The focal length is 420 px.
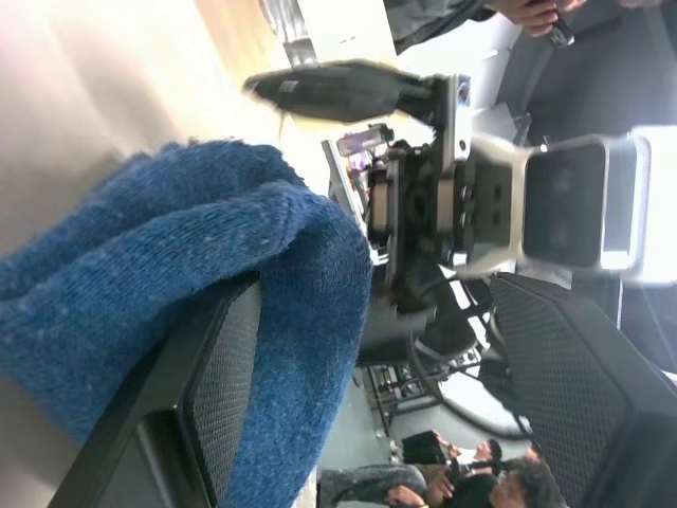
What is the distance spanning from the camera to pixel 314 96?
0.510 feet

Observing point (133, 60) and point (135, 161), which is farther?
point (133, 60)

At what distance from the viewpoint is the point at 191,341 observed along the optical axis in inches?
2.65

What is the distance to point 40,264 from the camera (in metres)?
0.07

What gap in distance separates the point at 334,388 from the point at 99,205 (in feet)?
0.24

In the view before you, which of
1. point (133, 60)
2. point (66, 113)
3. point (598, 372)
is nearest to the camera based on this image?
point (598, 372)

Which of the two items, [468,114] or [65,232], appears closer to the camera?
[65,232]

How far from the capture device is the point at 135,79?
5.28 inches

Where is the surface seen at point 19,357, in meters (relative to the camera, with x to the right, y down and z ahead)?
(-0.047, 0.015, 0.061)

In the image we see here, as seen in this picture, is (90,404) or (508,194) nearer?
(90,404)

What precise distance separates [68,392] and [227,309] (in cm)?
2.9

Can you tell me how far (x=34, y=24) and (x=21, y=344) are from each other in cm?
8.1

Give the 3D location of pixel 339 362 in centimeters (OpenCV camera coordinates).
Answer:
(0.0, 3.0, 11.6)

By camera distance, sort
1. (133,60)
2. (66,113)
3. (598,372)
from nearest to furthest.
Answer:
(598,372) → (66,113) → (133,60)

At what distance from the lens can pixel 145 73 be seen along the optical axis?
5.59 inches

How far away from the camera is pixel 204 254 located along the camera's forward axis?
0.07 meters

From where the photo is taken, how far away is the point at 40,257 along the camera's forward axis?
0.07 meters

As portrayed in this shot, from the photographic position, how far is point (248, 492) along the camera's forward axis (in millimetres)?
98

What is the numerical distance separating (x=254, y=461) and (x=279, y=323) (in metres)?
0.03

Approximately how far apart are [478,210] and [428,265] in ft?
0.10

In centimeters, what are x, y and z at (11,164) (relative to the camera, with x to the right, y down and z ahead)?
(-5.9, -1.6, 7.4)

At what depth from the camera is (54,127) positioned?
9.0 centimetres
